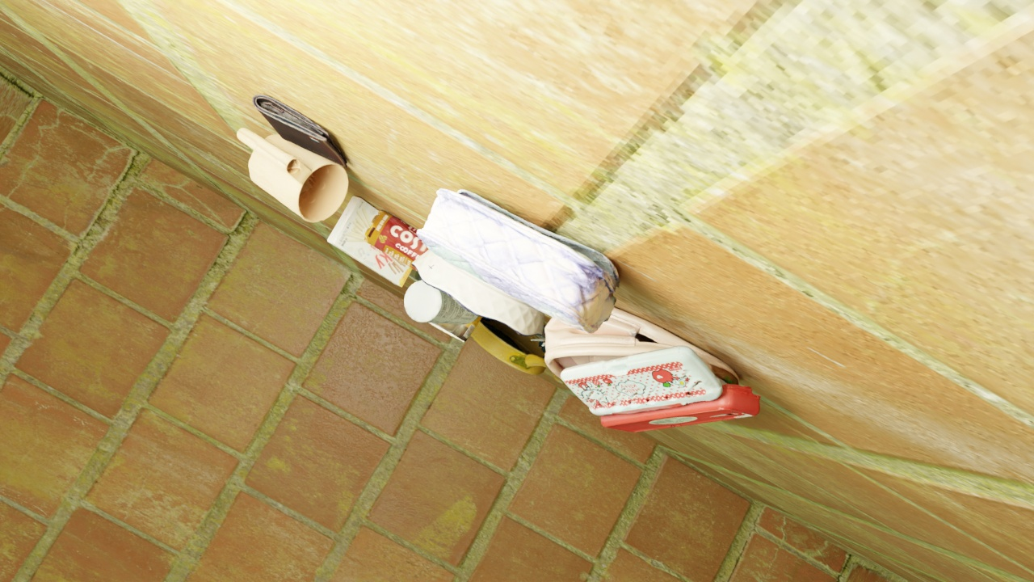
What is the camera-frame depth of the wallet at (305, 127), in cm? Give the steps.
Edge pixels: (253, 103), (346, 157)
Physical size parallel to the image plane ≈ 12.8 cm
Apparent size = √((346 − 253)² + (157 − 103)²) = 108 px
Focal length ≈ 740 px
Distance from the camera = focal length × physical size ÷ apparent size = 740 × 12.8 ÷ 108 = 87.7 cm
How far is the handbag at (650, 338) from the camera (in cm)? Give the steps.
Edge pixels: (545, 363), (734, 371)
Physical size parallel to the image plane ≈ 24.1 cm
Apparent size = √((734 − 545)² + (371 − 363)²) = 189 px
Distance from the camera = focal length × physical size ÷ apparent size = 740 × 24.1 ÷ 189 = 94.4 cm
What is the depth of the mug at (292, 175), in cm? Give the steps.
Edge pixels: (236, 136), (348, 190)
Physical size parallel to the image plane ≈ 16.0 cm
Apparent size = √((348 − 236)² + (190 − 136)²) = 124 px
Distance from the camera = focal length × physical size ÷ apparent size = 740 × 16.0 ÷ 124 = 95.5 cm
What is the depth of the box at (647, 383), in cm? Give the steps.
Edge pixels: (560, 374), (759, 408)
Physical size parallel to the image plane ≈ 24.0 cm
Apparent size = √((759 − 560)² + (408 − 374)²) = 202 px
Distance from the camera = focal length × physical size ÷ apparent size = 740 × 24.0 ÷ 202 = 87.9 cm
